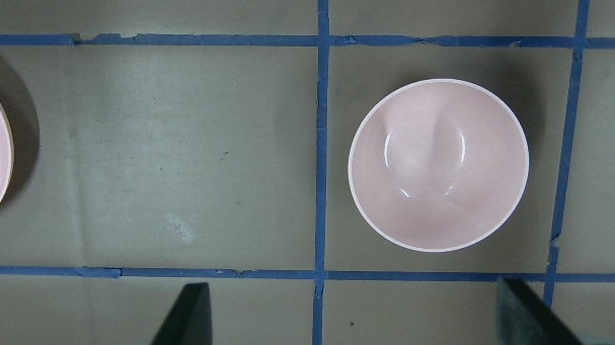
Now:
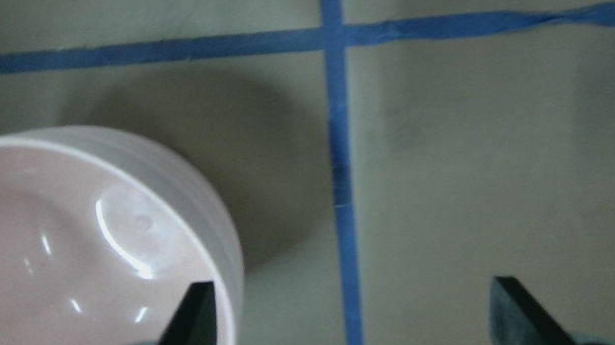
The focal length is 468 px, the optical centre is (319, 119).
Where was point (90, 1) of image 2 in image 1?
[202, 10]
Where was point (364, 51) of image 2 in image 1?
[339, 48]
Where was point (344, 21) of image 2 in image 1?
[331, 33]
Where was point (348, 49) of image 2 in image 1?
[331, 46]
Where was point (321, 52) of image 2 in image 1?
[318, 47]
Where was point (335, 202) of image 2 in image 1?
[317, 127]
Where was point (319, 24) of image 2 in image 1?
[319, 33]
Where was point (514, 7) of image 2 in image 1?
[407, 34]
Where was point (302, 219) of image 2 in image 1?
[298, 136]
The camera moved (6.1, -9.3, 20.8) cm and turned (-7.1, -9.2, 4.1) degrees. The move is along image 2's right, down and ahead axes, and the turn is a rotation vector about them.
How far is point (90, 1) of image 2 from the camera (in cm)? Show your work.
Same point in image 1: (202, 10)
Lens distortion: small
Without the rotation = (202, 10) rotated by (7.1, 9.2, -4.1) degrees = (267, -43)
Parallax in x = 267 - 90 = 177 px
Pixels from centre = 267 - 319 = -52 px
Depth = (focal length * move right - pixels from centre * move ahead) / parallax = (468 * 6.1 - (-52) * 20.8) / 177 = (2854.8 - (-1081.6)) / 177 = 3936.4 / 177 = 22.2 cm
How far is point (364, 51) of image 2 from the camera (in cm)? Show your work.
Same point in image 1: (339, 48)
Lens distortion: small
Without the rotation = (339, 48) rotated by (7.1, 9.2, -4.1) degrees = (410, -19)
Parallax in y = -19 - 51 = -70 px
Pixels from centre = -19 - 119 = -138 px
Depth = (focal length * move down - pixels from centre * move ahead) / parallax = (468 * (-9.3) - (-138) * 20.8) / (-70) = (-4352.4 - (-2870.4)) / (-70) = -1482 / (-70) = 21.2 cm
